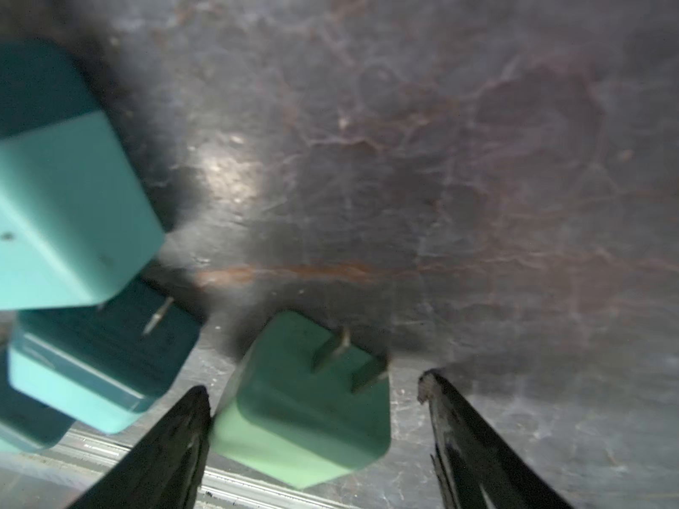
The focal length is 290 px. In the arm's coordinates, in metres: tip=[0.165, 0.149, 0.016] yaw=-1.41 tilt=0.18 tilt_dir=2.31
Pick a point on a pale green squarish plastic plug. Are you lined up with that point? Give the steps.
Pale green squarish plastic plug: at (302, 425)
Where the gripper would land: (320, 412)
Gap right in the image ≈ -0.004 m
Gap up in the image ≈ 0.014 m (measured in the arm's xy plane; from this camera angle, the point appears below the landing spot)
Image right, in the arm's axes = (cos(yaw), sin(yaw)) = (cos(-1.41), sin(-1.41)) = (0.160, -0.987)
Image up, in the arm's axes = (-sin(yaw), cos(yaw)) = (0.987, 0.160)
Move = gap right × image right + gap up × image up = -0.004 × (0.160, -0.987) + 0.014 × (0.987, 0.160) = (0.013, 0.006) m
New position = tip + move = (0.165, 0.149) + (0.013, 0.006) = (0.178, 0.155) m
Distance to move = √(0.013² + 0.006²) = 0.014 m
Lined up (within 0.02 m)? 0.014 < 0.02, so yes
